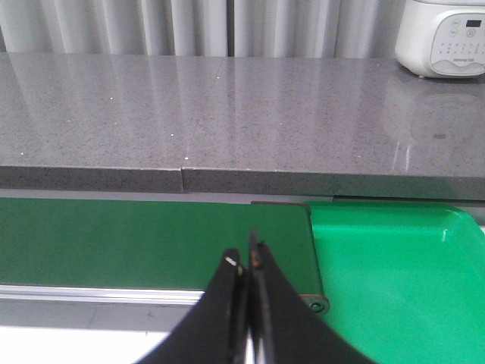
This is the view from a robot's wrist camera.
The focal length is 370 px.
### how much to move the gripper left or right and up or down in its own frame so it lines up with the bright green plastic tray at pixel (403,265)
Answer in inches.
Shift 8.4 inches right and 8.6 inches down.

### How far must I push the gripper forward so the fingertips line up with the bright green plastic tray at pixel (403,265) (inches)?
Estimated 13.0 inches.

